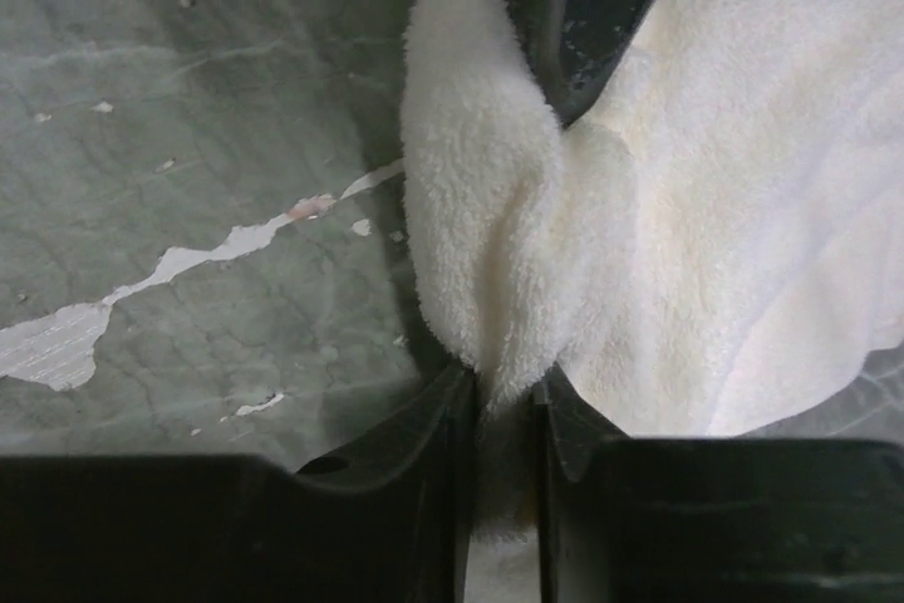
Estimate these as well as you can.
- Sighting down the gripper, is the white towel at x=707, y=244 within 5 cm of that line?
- no
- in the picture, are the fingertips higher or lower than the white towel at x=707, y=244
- lower
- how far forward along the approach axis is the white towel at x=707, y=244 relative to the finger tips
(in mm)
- about 34 mm
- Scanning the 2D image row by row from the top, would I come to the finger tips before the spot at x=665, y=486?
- yes
